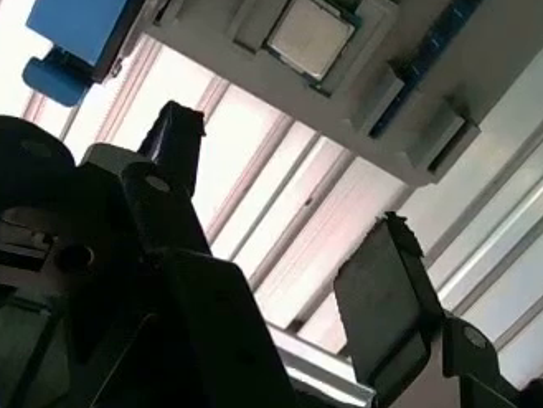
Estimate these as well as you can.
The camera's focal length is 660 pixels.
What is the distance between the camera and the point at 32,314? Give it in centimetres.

142.1 cm

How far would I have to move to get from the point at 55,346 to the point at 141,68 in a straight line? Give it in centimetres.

122.6 cm

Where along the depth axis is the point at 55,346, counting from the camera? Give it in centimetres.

142.7 cm

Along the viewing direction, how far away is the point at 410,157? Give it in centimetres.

34.6 cm

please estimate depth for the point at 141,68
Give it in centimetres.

34.0 cm

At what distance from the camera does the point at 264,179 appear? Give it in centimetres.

37.1 cm

